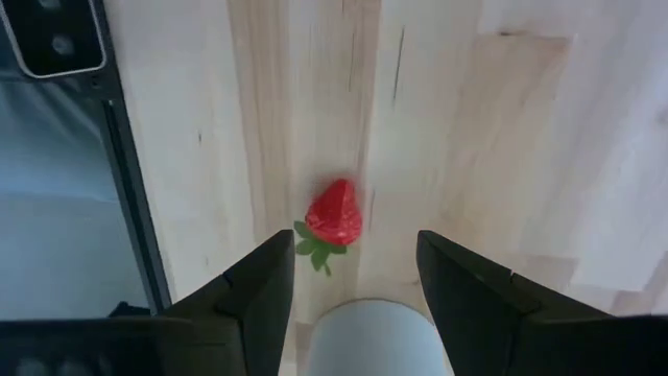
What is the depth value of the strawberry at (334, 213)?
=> About 7.3 inches from the camera.
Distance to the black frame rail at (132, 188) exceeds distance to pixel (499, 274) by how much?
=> About 5.6 inches further away.
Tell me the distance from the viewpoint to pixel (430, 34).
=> Close to 6.4 inches.
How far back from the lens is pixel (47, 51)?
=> 5.7 inches.
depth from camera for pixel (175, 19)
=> It's roughly 6.8 inches from the lens.
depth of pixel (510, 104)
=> Its depth is about 6.7 inches.
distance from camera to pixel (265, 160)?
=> It's roughly 7.9 inches from the lens.
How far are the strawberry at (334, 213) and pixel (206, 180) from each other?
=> I'd say 3.4 inches.
